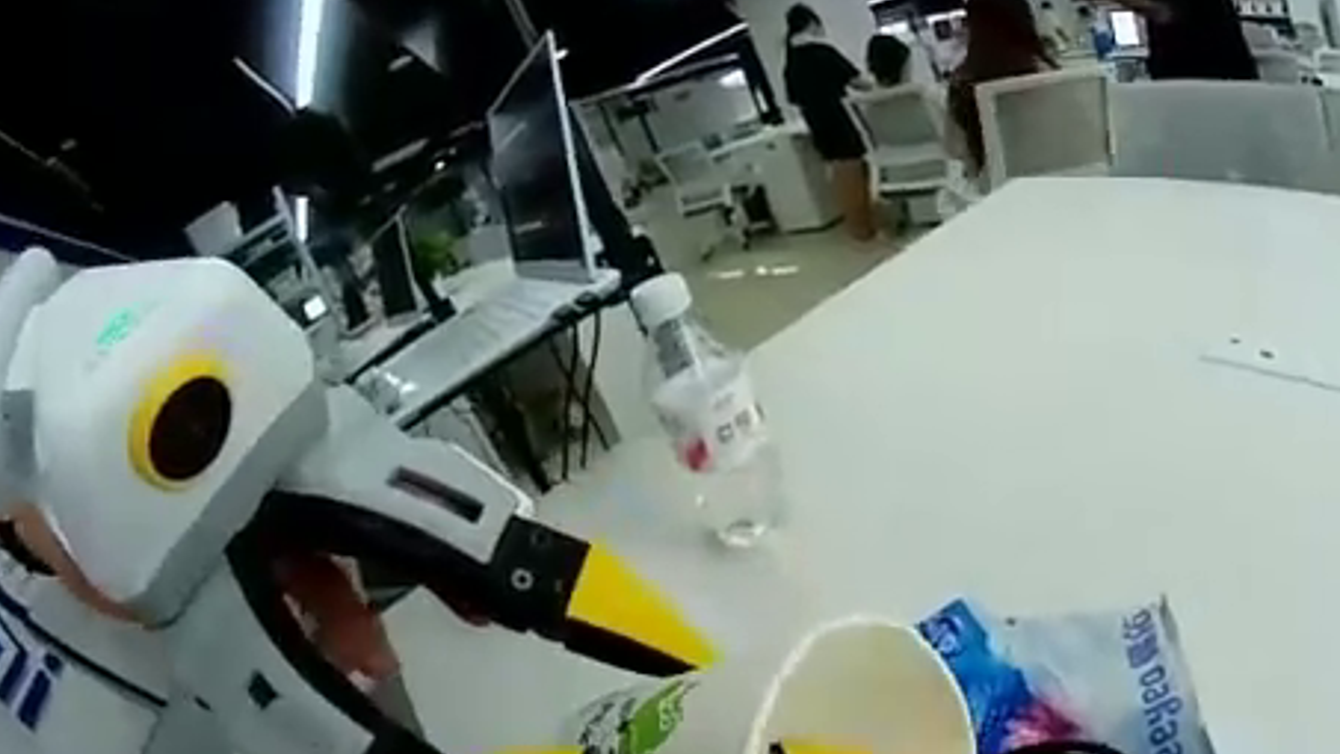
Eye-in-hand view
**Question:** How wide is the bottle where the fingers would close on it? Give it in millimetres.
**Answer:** roughly 55 mm

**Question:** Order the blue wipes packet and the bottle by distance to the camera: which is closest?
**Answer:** Looks like the blue wipes packet.

